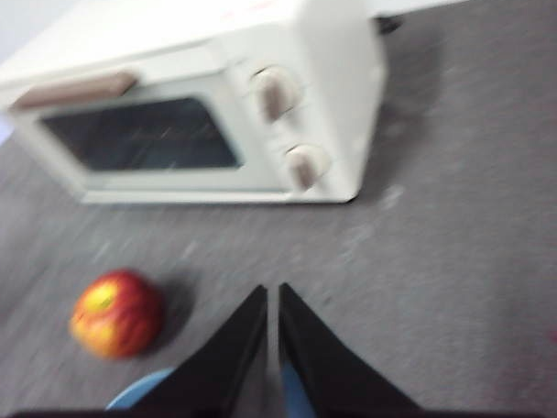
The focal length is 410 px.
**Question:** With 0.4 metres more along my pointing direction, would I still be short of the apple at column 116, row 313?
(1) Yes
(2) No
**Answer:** (2) No

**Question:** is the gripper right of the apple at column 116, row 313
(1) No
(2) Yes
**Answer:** (2) Yes

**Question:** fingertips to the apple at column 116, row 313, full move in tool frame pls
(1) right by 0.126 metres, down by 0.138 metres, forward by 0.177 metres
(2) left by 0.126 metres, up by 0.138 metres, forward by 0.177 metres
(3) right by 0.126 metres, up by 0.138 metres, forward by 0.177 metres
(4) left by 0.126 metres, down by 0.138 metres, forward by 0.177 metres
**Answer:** (4) left by 0.126 metres, down by 0.138 metres, forward by 0.177 metres

